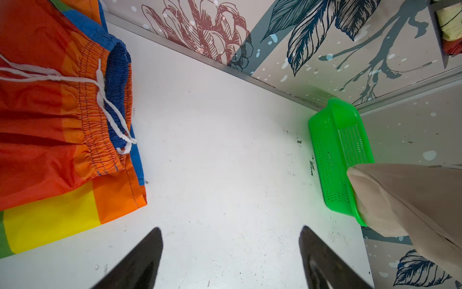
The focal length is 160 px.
Question: I want to know the distance between the gripper fingertips and the white drawstring at (x=53, y=75). Reply in plain English.
Answer: My estimate: 0.254 metres.

